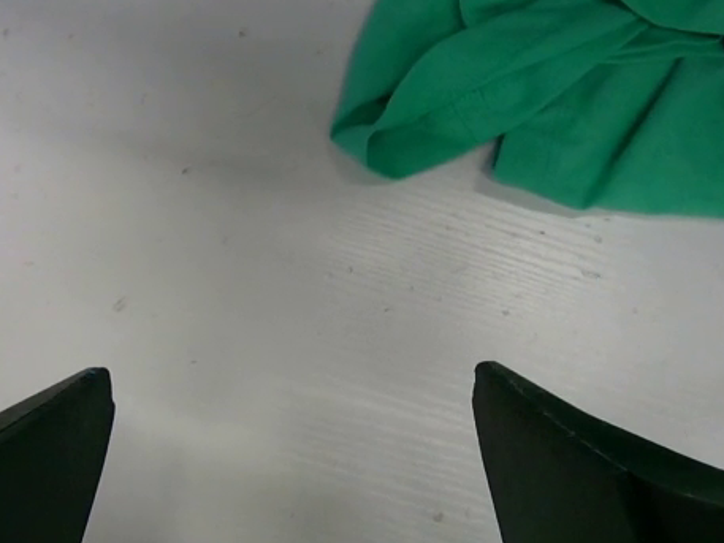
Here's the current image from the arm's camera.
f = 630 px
Prompt: What is the Euclidean distance between the surface at (317, 263) and the green shirt at (596, 57)?
A) 18cm
B) 26cm
C) 13cm
Response: C) 13cm

Prompt: Estimate depth: the green shirt at (596, 57).
A) 25cm
B) 7cm
C) 16cm
D) 10cm
Response: A) 25cm

Prompt: Straight-line distance, the surface at (669, 279) to the surface at (341, 203)?
A) 13cm
B) 4cm
C) 23cm
D) 7cm
Response: A) 13cm

Prompt: How far is the surface at (496, 130) to the surface at (262, 428)?
A) 15cm
B) 7cm
Response: A) 15cm

Prompt: The surface at (262, 428) is how far from the camera?
A) 24cm
B) 46cm
Response: A) 24cm

